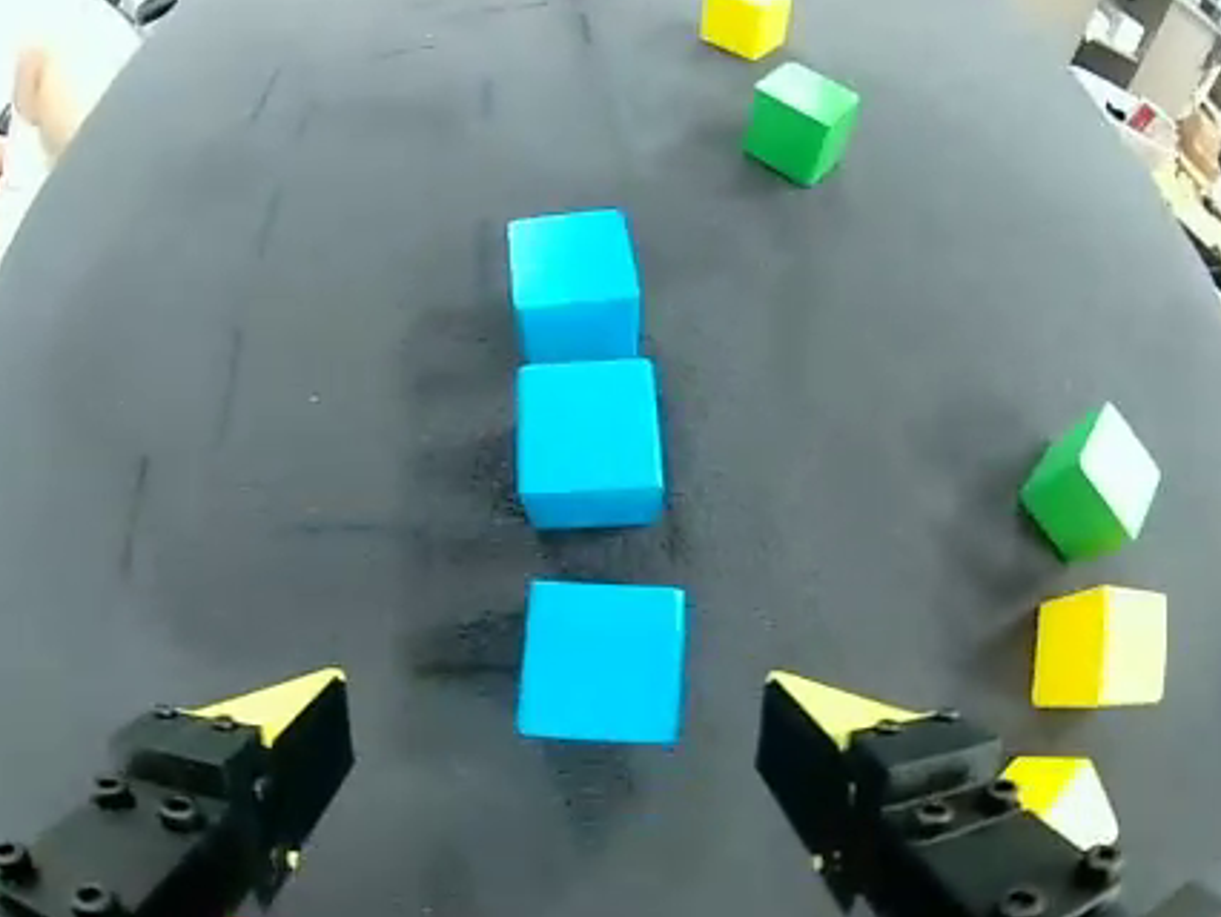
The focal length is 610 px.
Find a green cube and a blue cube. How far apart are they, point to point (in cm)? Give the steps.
Green cube: at (801, 118), depth ≈ 16.4 cm
Blue cube: at (603, 646), depth ≈ 10.8 cm
Difference across the image ≈ 16.4 cm
Depth difference = 16.4 - 10.8 = 5.6 cm
Distance = √(difference across the image² + depth difference²) = √(16.4² + 5.6²) = 17.3 cm
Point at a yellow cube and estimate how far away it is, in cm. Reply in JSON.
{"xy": [743, 10], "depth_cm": 19.6}
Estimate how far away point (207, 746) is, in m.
0.065
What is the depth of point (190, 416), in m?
0.172
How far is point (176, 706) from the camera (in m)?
0.138
